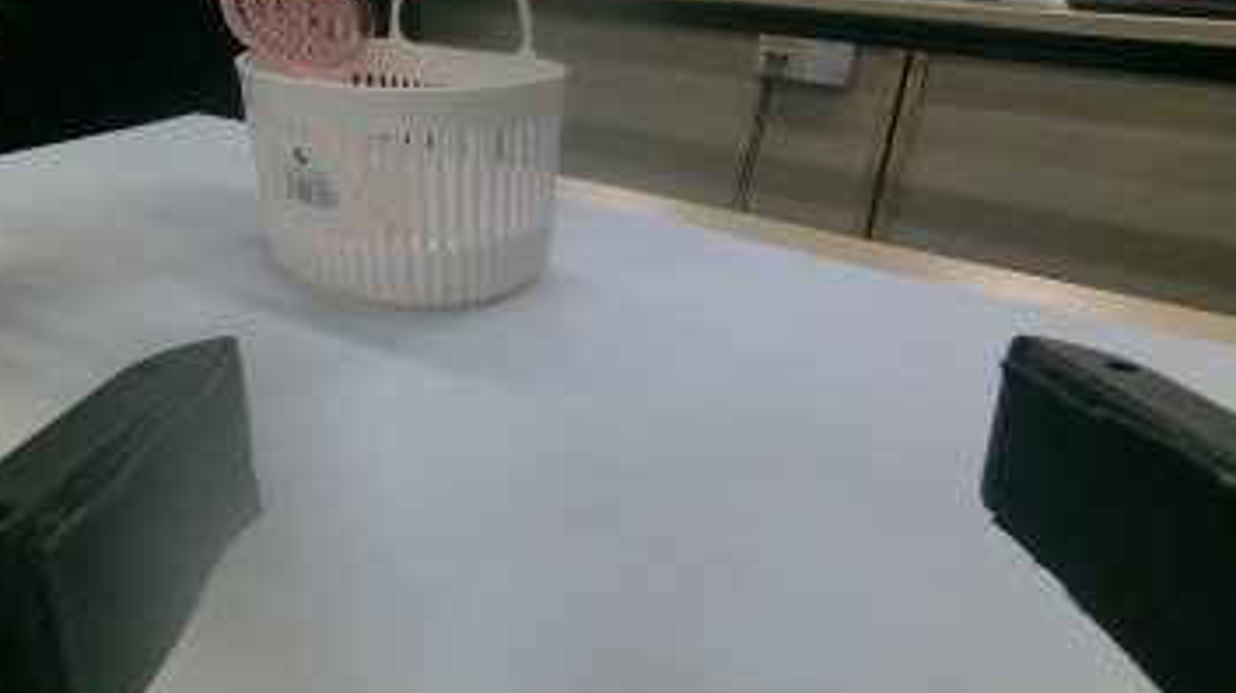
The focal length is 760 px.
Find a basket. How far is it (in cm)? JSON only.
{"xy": [407, 145], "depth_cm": 30.6}
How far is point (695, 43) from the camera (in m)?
1.486
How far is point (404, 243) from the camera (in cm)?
32.7
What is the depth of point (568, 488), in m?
0.243
